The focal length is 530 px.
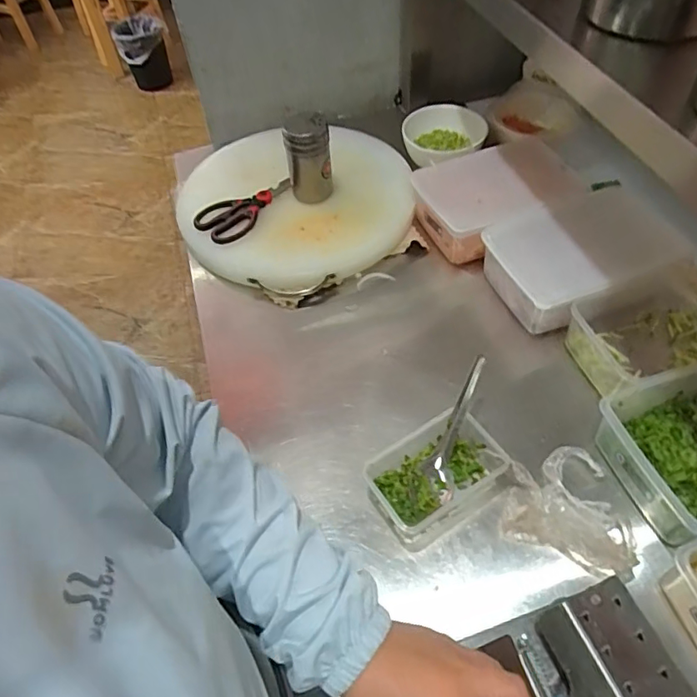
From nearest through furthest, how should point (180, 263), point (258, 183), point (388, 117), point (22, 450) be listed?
point (22, 450)
point (258, 183)
point (388, 117)
point (180, 263)

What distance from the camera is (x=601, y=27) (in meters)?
0.555

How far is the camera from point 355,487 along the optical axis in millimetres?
579

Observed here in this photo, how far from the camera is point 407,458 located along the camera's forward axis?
1.912 ft

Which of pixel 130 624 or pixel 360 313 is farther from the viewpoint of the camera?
pixel 360 313

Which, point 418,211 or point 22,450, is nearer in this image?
point 22,450

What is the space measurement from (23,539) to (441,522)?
44.1 centimetres

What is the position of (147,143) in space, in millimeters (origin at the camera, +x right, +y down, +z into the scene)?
(-917, -937, 2439)

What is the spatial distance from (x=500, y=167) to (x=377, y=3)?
0.388 metres

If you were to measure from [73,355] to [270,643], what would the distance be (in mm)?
230

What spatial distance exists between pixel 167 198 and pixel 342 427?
6.598 ft

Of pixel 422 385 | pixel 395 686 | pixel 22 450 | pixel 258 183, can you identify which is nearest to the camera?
pixel 22 450

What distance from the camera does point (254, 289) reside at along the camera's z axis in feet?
2.510

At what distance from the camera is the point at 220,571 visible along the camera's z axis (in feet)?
1.160

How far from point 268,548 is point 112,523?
140mm

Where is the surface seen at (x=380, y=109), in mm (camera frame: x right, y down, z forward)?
(62, -459, 1024)

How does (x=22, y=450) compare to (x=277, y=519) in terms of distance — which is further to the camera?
(x=277, y=519)

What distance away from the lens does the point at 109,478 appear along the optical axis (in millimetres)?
238

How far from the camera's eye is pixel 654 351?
654mm

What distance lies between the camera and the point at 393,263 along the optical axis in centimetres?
78.5

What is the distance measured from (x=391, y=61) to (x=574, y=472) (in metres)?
0.829

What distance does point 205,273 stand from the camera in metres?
0.784

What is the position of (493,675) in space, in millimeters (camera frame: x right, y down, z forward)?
(96, 215, 350)
